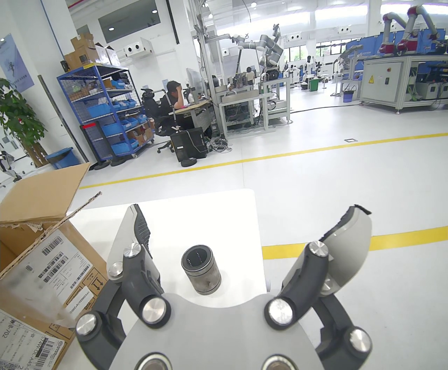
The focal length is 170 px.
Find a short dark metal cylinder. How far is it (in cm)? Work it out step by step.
Position in the image: (201, 269)
Opposite edges: (191, 247), (213, 292)
Size in the image = √((213 - 191)² + (292 - 247)²) = 50 px
Real size ≈ 8.1 cm
Depth = focal length · real size / size in the image = 170 · 8.1 / 50 = 27.5 cm
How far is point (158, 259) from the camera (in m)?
0.364
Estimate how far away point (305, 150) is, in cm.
206.9
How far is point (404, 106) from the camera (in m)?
2.625
